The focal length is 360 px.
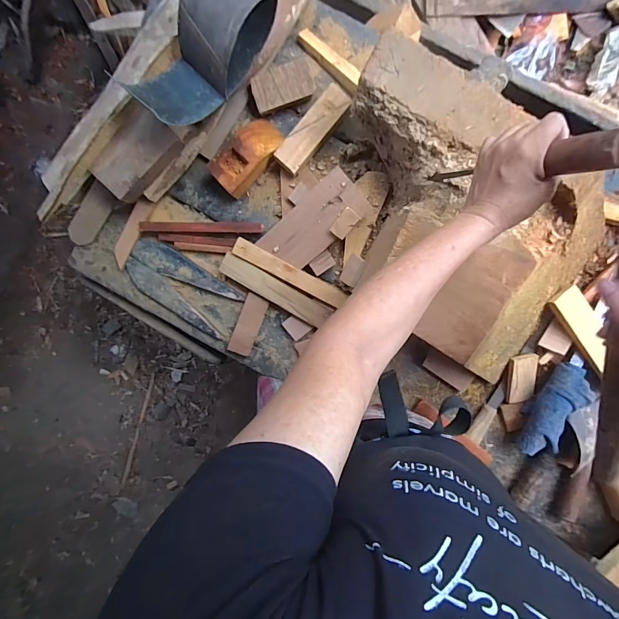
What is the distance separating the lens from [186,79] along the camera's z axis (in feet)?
1.786

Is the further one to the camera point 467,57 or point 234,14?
point 467,57

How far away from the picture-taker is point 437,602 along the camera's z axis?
0.538 feet

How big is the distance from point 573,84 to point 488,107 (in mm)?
902

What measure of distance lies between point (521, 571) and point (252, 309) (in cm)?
53.2

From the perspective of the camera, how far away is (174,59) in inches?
21.39

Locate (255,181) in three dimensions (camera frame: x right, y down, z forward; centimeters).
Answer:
(-9.6, -22.9, 64.0)

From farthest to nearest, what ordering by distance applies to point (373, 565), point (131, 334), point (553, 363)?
point (131, 334), point (553, 363), point (373, 565)

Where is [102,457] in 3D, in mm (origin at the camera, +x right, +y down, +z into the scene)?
(-806, 579, 1394)

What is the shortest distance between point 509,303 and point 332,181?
0.319 meters

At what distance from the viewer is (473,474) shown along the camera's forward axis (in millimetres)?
242

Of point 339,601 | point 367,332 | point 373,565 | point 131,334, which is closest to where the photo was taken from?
point 339,601

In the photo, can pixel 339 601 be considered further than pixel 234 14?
No

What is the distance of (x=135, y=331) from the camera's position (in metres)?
1.312

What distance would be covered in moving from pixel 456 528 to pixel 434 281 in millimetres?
215

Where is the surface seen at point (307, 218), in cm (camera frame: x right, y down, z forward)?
(-0.4, -15.5, 60.6)

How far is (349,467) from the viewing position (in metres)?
0.244

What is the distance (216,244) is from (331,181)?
0.229 m

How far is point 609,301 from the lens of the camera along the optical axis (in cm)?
33.9

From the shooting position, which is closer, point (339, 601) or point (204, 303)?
point (339, 601)

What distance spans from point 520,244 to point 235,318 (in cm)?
47.9

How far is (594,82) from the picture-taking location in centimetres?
104.6

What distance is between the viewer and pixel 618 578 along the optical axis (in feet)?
1.905
